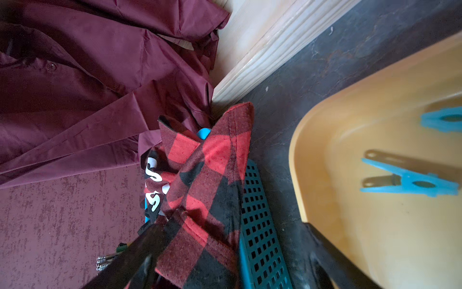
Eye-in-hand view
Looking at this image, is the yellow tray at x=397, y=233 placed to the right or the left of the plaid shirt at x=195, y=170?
right
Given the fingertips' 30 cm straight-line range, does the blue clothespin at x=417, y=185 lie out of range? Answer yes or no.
No
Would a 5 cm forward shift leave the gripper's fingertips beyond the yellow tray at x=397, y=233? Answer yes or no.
Yes
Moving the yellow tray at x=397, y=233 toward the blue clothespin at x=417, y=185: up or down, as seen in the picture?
up
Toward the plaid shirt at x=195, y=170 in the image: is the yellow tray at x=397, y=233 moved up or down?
up
